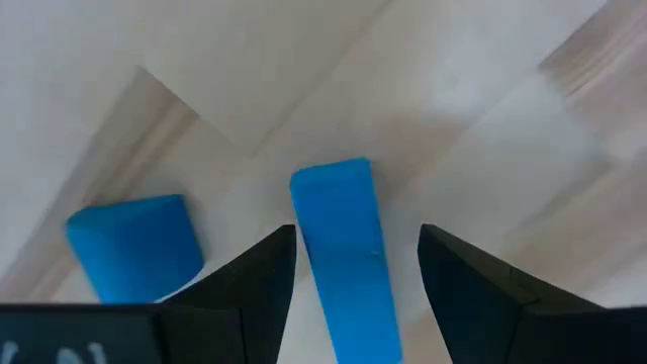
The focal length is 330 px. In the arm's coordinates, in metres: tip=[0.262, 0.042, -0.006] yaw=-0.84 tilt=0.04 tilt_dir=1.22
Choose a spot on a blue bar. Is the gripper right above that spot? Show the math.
Blue bar: pixel (344, 243)
Where the gripper would land: (358, 240)
Offset right in the picture ≈ -0.005 m
Offset up in the picture ≈ 0.003 m
Picture right, in the arm's axes = (cos(yaw), sin(yaw)) = (cos(-0.84), sin(-0.84)) = (0.667, -0.745)
Picture up, in the arm's axes = (-sin(yaw), cos(yaw)) = (0.745, 0.667)
Move = offset right × picture right + offset up × picture up = -0.005 × (0.667, -0.745) + 0.003 × (0.745, 0.667) = (-0.001, 0.006) m
Goal = tip + move = (0.262, 0.042) + (-0.001, 0.006) = (0.261, 0.048) m
Distance to move = √((-0.001)² + 0.006²) = 0.006 m
Lined up (within 0.02 m)? 0.006 < 0.02, so yes
